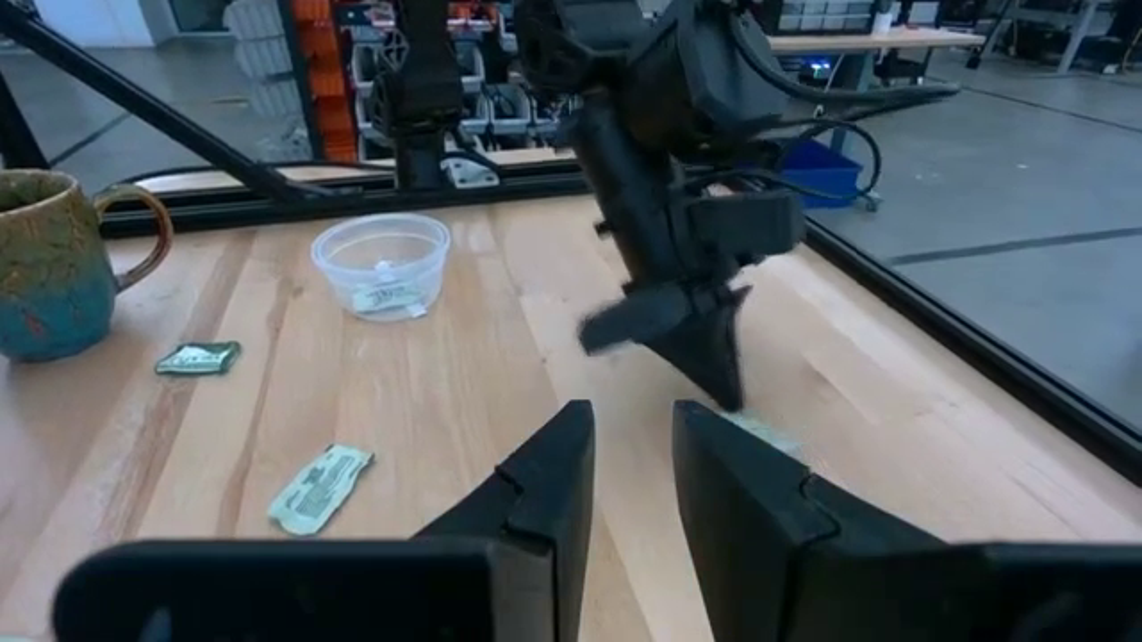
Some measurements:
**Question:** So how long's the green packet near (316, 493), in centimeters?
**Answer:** Approximately 5.4cm.

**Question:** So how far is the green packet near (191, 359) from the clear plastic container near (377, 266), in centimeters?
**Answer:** Around 14.8cm.

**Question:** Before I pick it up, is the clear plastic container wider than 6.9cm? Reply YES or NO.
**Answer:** YES.

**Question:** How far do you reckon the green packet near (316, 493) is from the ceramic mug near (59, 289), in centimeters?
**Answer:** It's about 23.7cm.

